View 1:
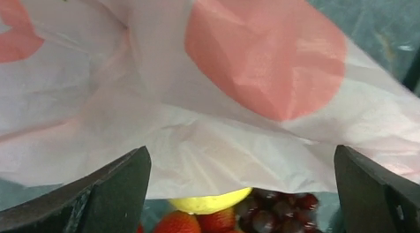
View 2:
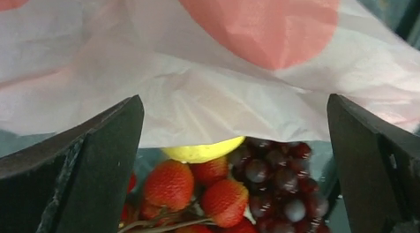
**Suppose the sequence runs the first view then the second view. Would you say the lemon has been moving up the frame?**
yes

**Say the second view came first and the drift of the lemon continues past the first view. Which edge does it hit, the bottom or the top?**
the bottom

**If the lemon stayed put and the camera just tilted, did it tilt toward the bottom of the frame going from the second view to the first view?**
no

